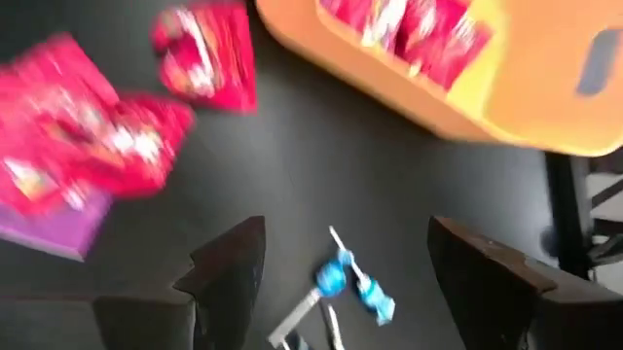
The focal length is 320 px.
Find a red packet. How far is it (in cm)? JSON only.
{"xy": [200, 33], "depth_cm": 19.5}
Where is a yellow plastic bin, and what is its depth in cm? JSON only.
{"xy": [513, 103], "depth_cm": 28.4}
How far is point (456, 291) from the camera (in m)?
0.088
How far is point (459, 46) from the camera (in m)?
0.281
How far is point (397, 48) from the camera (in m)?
0.245
